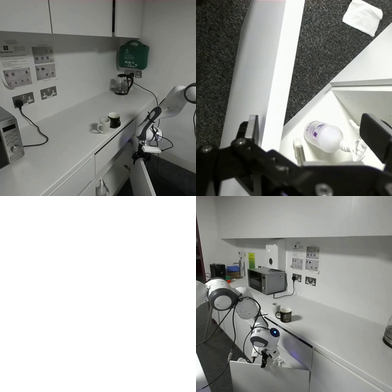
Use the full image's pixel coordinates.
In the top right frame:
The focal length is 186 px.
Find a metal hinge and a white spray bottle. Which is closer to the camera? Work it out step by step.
Metal hinge: at (299, 154), depth ~ 66.3 cm
White spray bottle: at (324, 137), depth ~ 56.5 cm
Depths: 56.5 < 66.3
Closer to the camera: white spray bottle
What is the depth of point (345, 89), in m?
0.64
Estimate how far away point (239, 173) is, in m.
0.11
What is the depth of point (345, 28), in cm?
89.6
